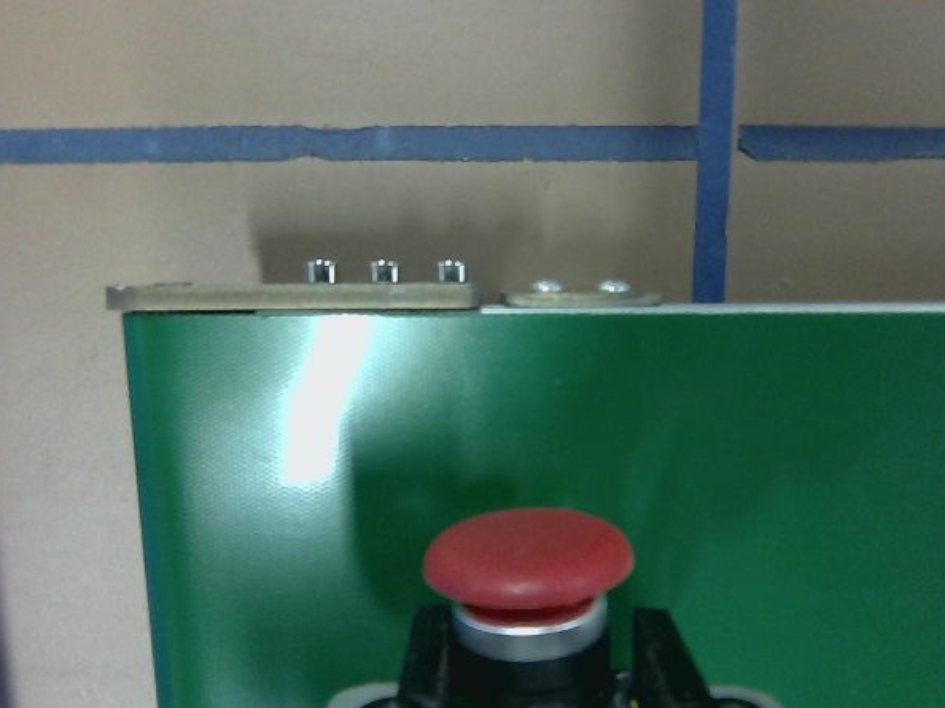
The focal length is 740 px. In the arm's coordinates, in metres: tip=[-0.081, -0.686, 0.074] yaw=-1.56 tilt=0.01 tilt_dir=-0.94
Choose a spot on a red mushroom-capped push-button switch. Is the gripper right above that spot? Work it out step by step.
Red mushroom-capped push-button switch: pixel (530, 554)
Going straight down, the gripper lands at: (553, 649)
Offset right in the picture ≈ -0.005 m
Offset up in the picture ≈ 0.027 m
Picture right, in the arm's axes = (cos(yaw), sin(yaw)) = (cos(-1.56), sin(-1.56)) = (0.011, -1.000)
Picture up, in the arm's axes = (-sin(yaw), cos(yaw)) = (1.000, 0.011)
Move = offset right × picture right + offset up × picture up = -0.005 × (0.011, -1.000) + 0.027 × (1.000, 0.011) = (0.027, 0.005) m
Goal = tip + move = (-0.081, -0.686) + (0.027, 0.005) = (-0.054, -0.681) m
Distance to move = √(0.027² + 0.005²) = 0.027 m
Lined up (within 0.02 m)? 0.027 ≥ 0.02, so no
